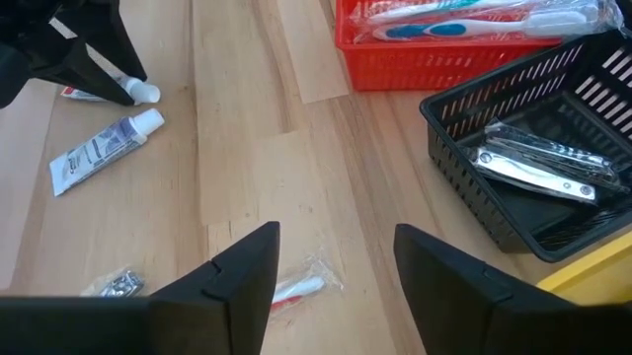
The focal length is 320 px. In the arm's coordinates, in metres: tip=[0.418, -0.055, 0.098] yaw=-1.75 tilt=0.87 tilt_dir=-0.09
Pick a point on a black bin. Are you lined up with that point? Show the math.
Black bin: pixel (558, 94)
Going straight down, the gripper lands at: (347, 291)
Gap right in the picture: about 0.174 m
Gap up in the picture: about 0.145 m
Picture right, in the arm's axes = (cos(yaw), sin(yaw)) = (cos(-1.75), sin(-1.75)) = (-0.178, -0.984)
Picture up, in the arm's axes = (-sin(yaw), cos(yaw)) = (0.984, -0.178)
Move = gap right * picture right + gap up * picture up = 0.174 * (-0.178, -0.984) + 0.145 * (0.984, -0.178) = (0.112, -0.197) m
New position = tip + move = (0.418, -0.055) + (0.112, -0.197) = (0.530, -0.252) m
Distance to move = sqrt(0.112^2 + (-0.197)^2) = 0.227 m
Lined up (within 0.02 m)? 0.227 >= 0.02, so no
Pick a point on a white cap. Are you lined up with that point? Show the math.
White cap: pixel (148, 121)
Going straight down, the gripper lands at: (347, 291)
Gap right in the picture: about -0.155 m
Gap up in the picture: about 0.131 m
Picture right, in the arm's axes = (cos(yaw), sin(yaw)) = (cos(-1.75), sin(-1.75)) = (-0.178, -0.984)
Picture up, in the arm's axes = (-sin(yaw), cos(yaw)) = (0.984, -0.178)
Move = gap right * picture right + gap up * picture up = -0.155 * (-0.178, -0.984) + 0.131 * (0.984, -0.178) = (0.156, 0.129) m
New position = tip + move = (0.418, -0.055) + (0.156, 0.129) = (0.574, 0.074) m
Distance to move = sqrt(0.156^2 + 0.129^2) = 0.202 m
Lined up (within 0.02 m)? 0.202 >= 0.02, so no
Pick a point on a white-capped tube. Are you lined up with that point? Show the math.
White-capped tube: pixel (77, 164)
Going straight down, the gripper lands at: (347, 291)
Gap right in the picture: about -0.211 m
Gap up in the picture: about 0.097 m
Picture right, in the arm's axes = (cos(yaw), sin(yaw)) = (cos(-1.75), sin(-1.75)) = (-0.178, -0.984)
Picture up, in the arm's axes = (-sin(yaw), cos(yaw)) = (0.984, -0.178)
Move = gap right * picture right + gap up * picture up = -0.211 * (-0.178, -0.984) + 0.097 * (0.984, -0.178) = (0.133, 0.190) m
New position = tip + move = (0.418, -0.055) + (0.133, 0.190) = (0.551, 0.135) m
Distance to move = sqrt(0.133^2 + 0.190^2) = 0.232 m
Lined up (within 0.02 m)? 0.232 >= 0.02, so no
